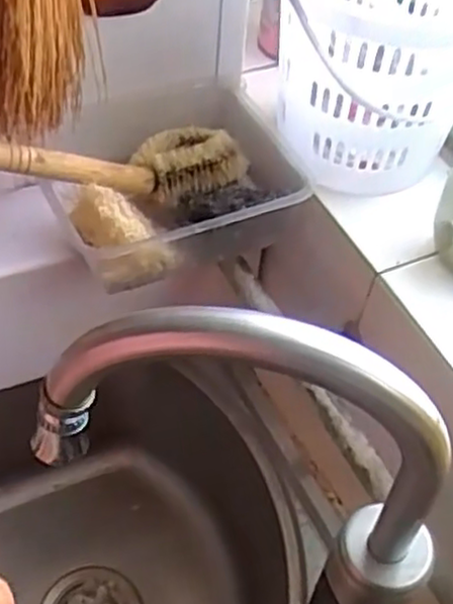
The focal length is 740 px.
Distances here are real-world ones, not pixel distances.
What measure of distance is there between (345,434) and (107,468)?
0.420 metres

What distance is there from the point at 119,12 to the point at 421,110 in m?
0.231

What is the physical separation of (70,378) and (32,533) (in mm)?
585

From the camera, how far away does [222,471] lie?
832 mm

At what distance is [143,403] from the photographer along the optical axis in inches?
33.32

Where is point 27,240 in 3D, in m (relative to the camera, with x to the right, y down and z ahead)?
(-0.157, -0.047, 0.586)

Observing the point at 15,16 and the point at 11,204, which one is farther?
the point at 11,204

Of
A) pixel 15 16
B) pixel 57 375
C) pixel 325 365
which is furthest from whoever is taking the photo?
pixel 15 16

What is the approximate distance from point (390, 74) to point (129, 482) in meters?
0.551

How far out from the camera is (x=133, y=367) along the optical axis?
0.838m

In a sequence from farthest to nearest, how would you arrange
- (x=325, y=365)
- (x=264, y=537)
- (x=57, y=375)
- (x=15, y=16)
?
1. (x=264, y=537)
2. (x=15, y=16)
3. (x=57, y=375)
4. (x=325, y=365)

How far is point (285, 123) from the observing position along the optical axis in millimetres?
594

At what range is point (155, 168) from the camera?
0.581m

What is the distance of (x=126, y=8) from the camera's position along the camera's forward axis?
564 mm

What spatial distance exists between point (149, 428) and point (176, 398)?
5.0 centimetres

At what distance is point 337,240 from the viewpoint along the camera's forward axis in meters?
0.587

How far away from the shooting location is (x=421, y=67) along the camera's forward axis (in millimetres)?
486

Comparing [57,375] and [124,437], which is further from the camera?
[124,437]

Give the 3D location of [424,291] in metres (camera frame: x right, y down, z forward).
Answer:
(0.140, -0.006, 0.530)

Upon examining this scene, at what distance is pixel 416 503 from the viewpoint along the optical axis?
0.354 metres

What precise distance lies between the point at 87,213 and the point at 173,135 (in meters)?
0.114

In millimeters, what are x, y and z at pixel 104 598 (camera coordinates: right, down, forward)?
(-133, 325, 775)

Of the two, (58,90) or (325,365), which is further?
(58,90)
